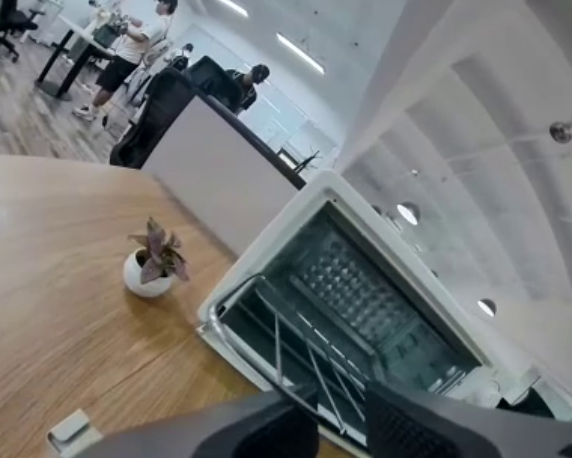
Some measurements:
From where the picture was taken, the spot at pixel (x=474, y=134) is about 2.69 m away.
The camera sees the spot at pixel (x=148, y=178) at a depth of 0.57 m.
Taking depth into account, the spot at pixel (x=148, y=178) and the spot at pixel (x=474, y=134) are 4.03 m apart.
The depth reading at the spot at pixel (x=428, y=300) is 0.23 m.
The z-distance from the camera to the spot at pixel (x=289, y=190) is 0.58 m.
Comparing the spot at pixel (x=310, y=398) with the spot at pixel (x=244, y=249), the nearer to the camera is the spot at pixel (x=310, y=398).
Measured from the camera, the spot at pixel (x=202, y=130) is 0.60 m away.
